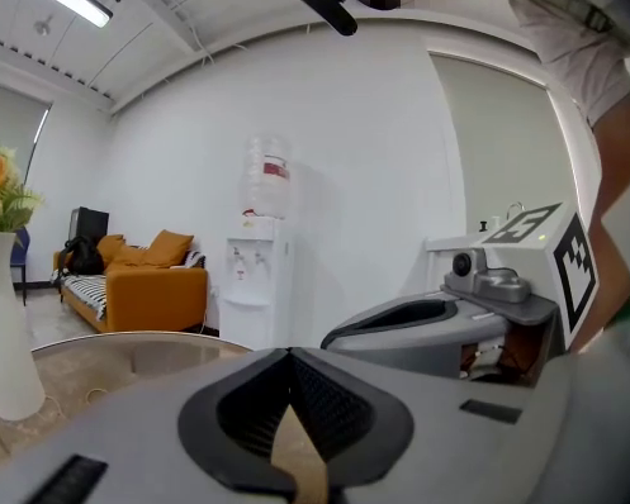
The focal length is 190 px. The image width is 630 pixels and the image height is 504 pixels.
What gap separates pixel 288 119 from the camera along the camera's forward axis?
118.4 centimetres

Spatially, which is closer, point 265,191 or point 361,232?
point 265,191

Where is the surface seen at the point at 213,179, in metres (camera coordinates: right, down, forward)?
(-0.761, -0.563, 1.276)

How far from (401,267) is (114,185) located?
3.23 metres

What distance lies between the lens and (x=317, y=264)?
1117mm

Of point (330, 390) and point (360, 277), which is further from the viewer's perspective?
point (360, 277)

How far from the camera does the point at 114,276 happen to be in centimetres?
60.7

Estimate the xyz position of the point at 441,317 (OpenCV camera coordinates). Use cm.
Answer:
(7.7, 3.9, 10.4)

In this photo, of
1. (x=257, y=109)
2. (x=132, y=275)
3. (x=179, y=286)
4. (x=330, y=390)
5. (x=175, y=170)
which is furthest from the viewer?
(x=175, y=170)

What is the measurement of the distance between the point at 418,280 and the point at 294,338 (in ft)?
2.63

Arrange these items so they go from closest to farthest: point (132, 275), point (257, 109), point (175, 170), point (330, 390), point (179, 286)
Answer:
point (330, 390) → point (132, 275) → point (179, 286) → point (257, 109) → point (175, 170)

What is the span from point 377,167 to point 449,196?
1.497 ft

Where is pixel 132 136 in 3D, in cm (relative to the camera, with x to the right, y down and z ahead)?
(-232.6, -154.8, 159.2)

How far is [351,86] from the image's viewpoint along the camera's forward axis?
111.3cm

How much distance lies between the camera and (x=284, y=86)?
120.4cm

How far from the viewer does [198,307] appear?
45.90 inches

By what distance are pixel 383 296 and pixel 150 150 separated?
2585 mm

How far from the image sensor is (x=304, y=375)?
86mm

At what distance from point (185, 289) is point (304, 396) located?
1.27 m

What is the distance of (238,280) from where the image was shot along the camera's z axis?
87.5 cm

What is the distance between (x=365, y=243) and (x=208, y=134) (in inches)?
60.15

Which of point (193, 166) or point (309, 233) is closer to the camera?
point (309, 233)

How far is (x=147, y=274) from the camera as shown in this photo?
784mm
